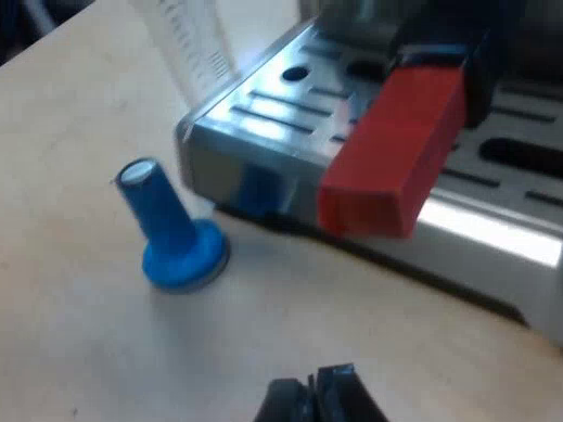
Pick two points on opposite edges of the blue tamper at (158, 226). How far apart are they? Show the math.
Physical size: about 7.4 cm
Edges: (115, 180), (208, 280)
Size in the image = sqrt((208 - 115)^2 + (280 - 180)^2) = 137 px
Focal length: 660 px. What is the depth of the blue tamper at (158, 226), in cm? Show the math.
Distance = focal length * physical size / size in the image = 660 * 7.4 / 137 = 35.6 cm
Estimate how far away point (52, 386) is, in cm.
35.8
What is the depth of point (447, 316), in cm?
31.9
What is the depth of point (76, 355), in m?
0.369
